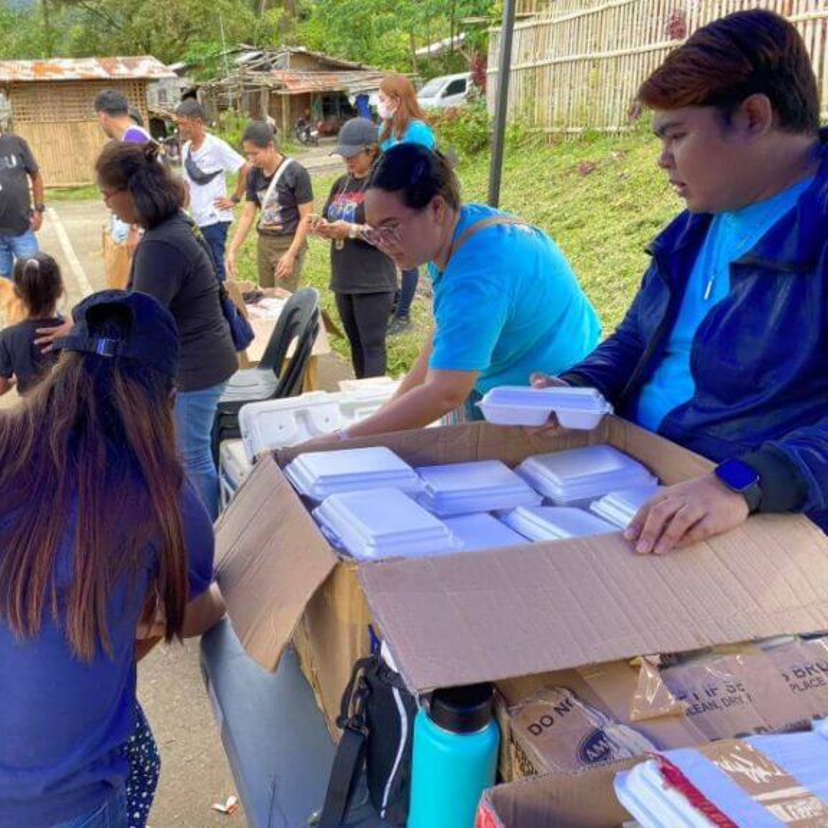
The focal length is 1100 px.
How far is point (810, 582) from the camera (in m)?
1.644
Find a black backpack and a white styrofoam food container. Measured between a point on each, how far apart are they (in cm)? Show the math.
Black backpack: at (373, 745), depth ≈ 161.7 cm
White styrofoam food container: at (584, 473), depth ≈ 197.7 cm
Gap across the image ≈ 55.8 cm
Depth gap = 197.7 - 161.7 = 36.0 cm
Distance = sqrt(gap across the image^2 + depth gap^2) = sqrt(55.8^2 + 36.0^2) = 66.4 cm
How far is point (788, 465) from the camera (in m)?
1.688
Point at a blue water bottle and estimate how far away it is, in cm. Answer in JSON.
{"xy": [453, 756], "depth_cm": 146.3}
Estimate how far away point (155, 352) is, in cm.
181.7
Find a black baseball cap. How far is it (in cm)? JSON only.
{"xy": [140, 337], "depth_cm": 180.9}
